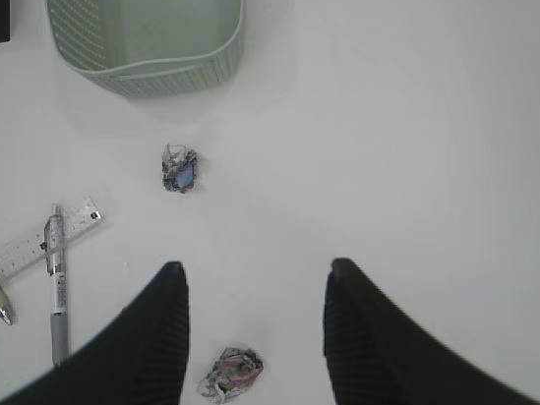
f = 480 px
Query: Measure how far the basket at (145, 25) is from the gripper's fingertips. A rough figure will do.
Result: around 40cm
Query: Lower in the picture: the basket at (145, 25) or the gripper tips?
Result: the gripper tips
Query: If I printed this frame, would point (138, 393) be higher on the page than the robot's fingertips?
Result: no
